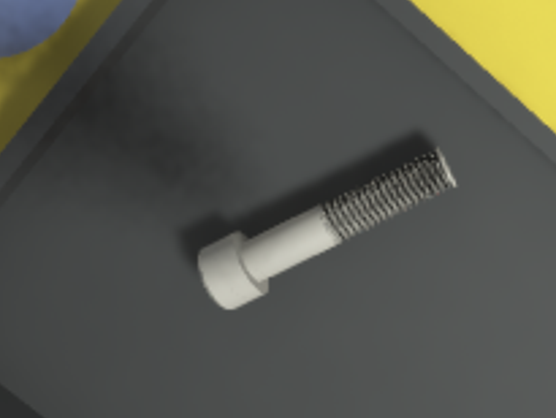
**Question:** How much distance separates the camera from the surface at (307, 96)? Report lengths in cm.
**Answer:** About 22.7 centimeters from the camera.

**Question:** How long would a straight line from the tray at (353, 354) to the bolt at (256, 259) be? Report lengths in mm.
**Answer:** It comes to 44 millimeters.

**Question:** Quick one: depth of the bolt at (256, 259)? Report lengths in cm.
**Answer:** About 22.4 centimeters.

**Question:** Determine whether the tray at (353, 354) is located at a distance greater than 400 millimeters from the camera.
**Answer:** Nope

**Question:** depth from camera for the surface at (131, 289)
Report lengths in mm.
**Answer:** 248 millimeters from the camera.

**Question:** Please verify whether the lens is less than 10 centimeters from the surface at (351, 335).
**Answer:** Nope

